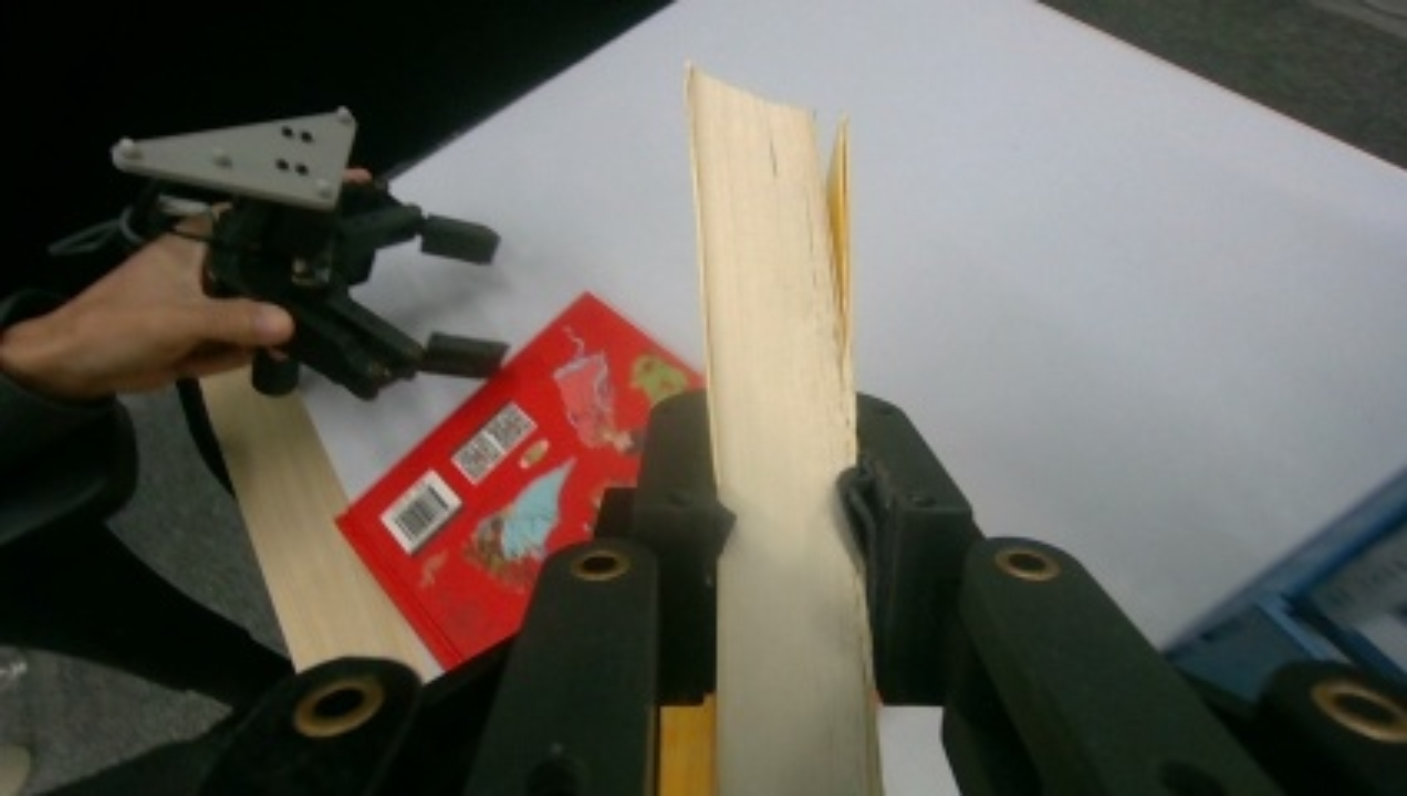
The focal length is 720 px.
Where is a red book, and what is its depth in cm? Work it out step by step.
Position in the image: (482, 505)
Opposite edges: (395, 603), (669, 352)
Apparent size = sqrt((669 - 395)**2 + (603 - 352)**2) = 372 px
True size ~ 17.4 cm
Depth = focal length * true size / apparent size = 720 * 17.4 / 372 = 33.7 cm
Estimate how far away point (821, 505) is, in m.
0.09
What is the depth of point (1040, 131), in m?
0.40
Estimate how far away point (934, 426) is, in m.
0.33
